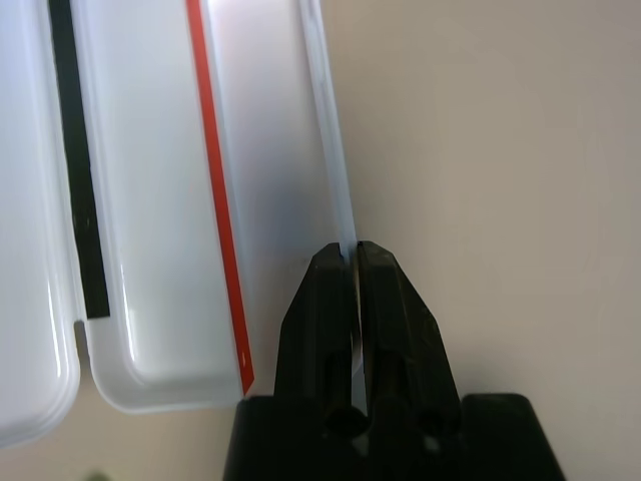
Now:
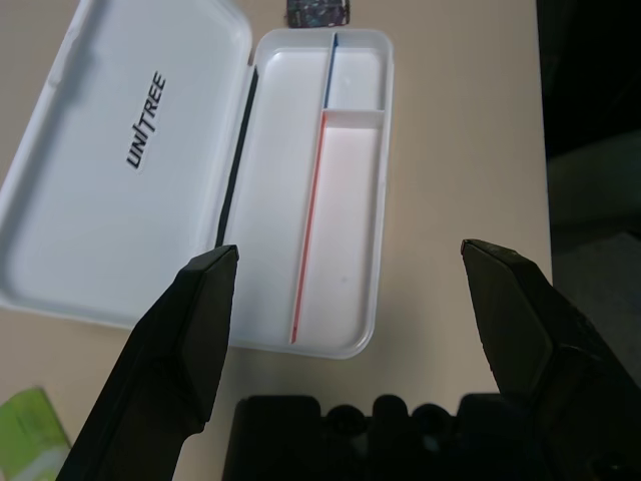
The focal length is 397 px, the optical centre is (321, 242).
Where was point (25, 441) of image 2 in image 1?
out of view
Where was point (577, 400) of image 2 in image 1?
on the gripper
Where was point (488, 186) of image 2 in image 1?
out of view
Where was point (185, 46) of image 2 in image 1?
out of view
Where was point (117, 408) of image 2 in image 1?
on the gripper
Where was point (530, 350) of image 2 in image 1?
on the gripper
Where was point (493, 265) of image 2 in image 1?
on the gripper
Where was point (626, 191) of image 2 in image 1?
out of view
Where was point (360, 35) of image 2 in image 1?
out of view
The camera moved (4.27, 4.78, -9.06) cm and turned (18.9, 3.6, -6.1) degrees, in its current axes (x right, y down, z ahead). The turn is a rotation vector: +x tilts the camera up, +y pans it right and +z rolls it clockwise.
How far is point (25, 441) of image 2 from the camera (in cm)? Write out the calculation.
Same point in image 1: out of view, so can't triangulate
Depth by eye ≈ 18.0 cm
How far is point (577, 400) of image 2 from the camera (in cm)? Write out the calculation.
Same point in image 1: it moves with the camera, so can't triangulate
Depth by eye ≈ 7.0 cm
